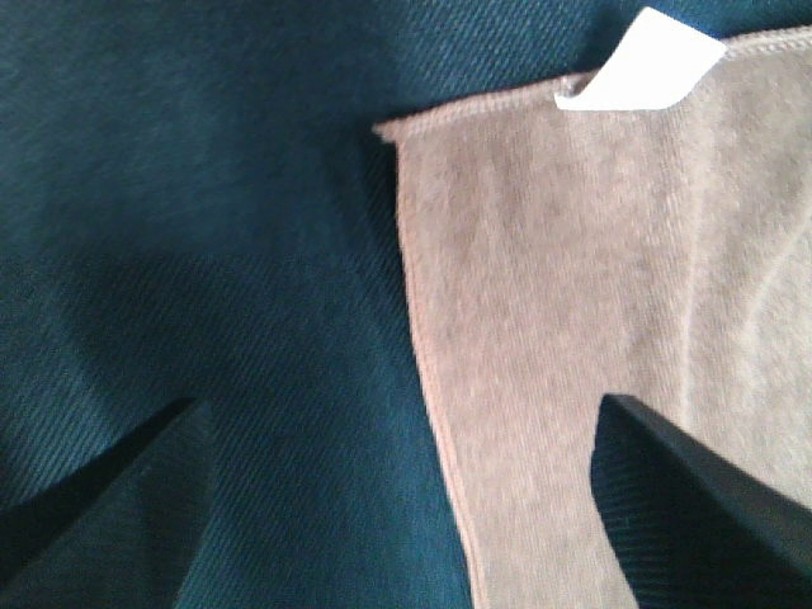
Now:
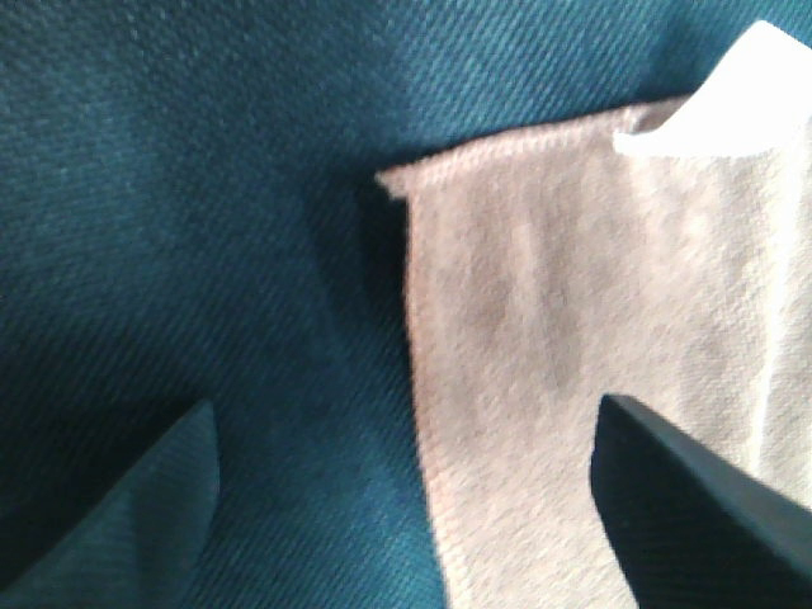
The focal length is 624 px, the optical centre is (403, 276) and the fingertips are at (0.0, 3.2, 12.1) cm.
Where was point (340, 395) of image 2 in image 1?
[352, 296]
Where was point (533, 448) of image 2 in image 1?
[501, 343]
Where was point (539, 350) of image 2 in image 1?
[503, 264]
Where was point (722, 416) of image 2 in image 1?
[653, 320]
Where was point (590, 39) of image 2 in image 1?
[535, 26]
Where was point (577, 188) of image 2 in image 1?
[528, 139]
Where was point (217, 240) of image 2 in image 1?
[261, 179]
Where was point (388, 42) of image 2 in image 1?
[382, 32]
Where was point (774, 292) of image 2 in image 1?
[693, 222]
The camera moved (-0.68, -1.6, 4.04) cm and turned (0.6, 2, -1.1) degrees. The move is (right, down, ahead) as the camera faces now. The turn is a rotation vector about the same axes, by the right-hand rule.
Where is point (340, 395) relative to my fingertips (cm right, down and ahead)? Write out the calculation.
In image 1: (352, 296)
Lens distortion: small
With the camera's turn undone = (352, 296) rotated by (-0.6, -2, 1.1) degrees = (330, 301)
Shift in y = 301 - 395 = -94 px
Pixels from centre = 301 - 276 = 25 px
Depth = (focal length * move down - pixels from centre * move ahead) / shift = (624 * (-1.6) - 25 * 4.04) / (-94) = (-998.4 - 101) / (-94) = -1099.4 / (-94) = 11.7 cm
Right of the camera = (x - centre x) * depth / focal length = (340 - 403) * 11.7 / 624 = -1.2 cm
Down from the camera = (y - centre y) * depth / focal length = (395 - 276) * 11.7 / 624 = 2.2 cm
From the fingertips = (right, down, depth) - fingertips = (-1.2, 2.2, 11.7) - (0.0, 3.2, 12.1) = (-1.2, -1.0, -0.4) cm
If I closed now, would that point be between the fingertips? yes
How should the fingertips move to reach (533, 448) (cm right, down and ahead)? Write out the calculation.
In image 1: (501, 343)
Lens distortion: small
With the camera's turn undone = (501, 343) rotated by (-0.6, -2, 1.1) degrees = (478, 351)
Shift in y = 351 - 448 = -97 px
Pixels from centre = 351 - 276 = 75 px
Depth = (focal length * move down - pixels from centre * move ahead) / shift = (624 * (-1.6) - 75 * 4.04) / (-97) = (-998.4 - 303) / (-97) = -1301.4 / (-97) = 13.4 cm
Right of the camera = (x - centre x) * depth / focal length = (533 - 403) * 13.4 / 624 = 2.8 cm
Down from the camera = (y - centre y) * depth / focal length = (448 - 276) * 13.4 / 624 = 3.7 cm
From the fingertips = (right, down, depth) - fingertips = (2.8, 3.7, 13.4) - (0.0, 3.2, 12.1) = (2.8, 0.5, 1.3) cm
If I closed now, would that point be between the fingertips? maybe
